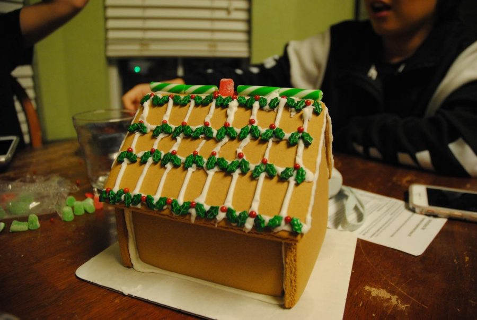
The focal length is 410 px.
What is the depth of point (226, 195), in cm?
28.6
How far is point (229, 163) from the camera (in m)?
0.294
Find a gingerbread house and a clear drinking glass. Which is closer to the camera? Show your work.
Gingerbread house: at (226, 186), depth: about 28.9 cm
Clear drinking glass: at (101, 139), depth: about 49.0 cm
Comparison: 28.9 < 49.0
Answer: gingerbread house
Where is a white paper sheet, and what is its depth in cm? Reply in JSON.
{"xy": [388, 223], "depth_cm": 40.6}
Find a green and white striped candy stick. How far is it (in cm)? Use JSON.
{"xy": [301, 93], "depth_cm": 31.4}
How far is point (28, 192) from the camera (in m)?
0.438
